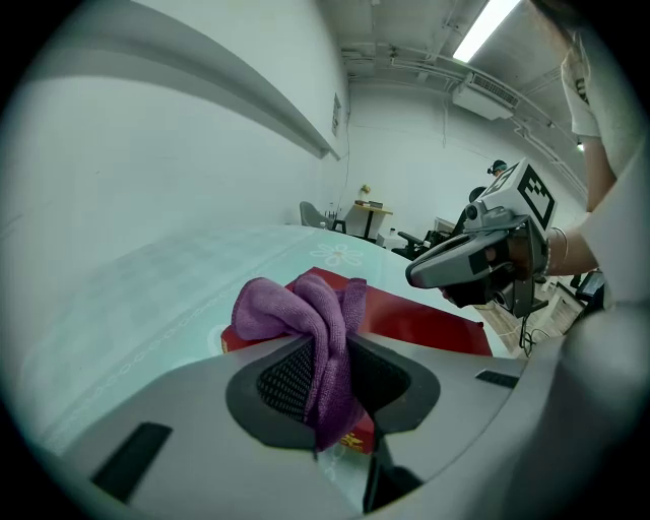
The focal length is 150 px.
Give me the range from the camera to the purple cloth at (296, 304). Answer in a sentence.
The depth of the purple cloth at (296, 304) is 11.1 cm.

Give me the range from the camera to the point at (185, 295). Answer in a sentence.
The depth of the point at (185, 295) is 21.5 cm.

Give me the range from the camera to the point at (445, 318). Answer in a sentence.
The depth of the point at (445, 318) is 16.8 cm.

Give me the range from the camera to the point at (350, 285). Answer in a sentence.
The depth of the point at (350, 285) is 12.7 cm.

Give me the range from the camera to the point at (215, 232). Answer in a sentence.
The depth of the point at (215, 232) is 51.1 cm.

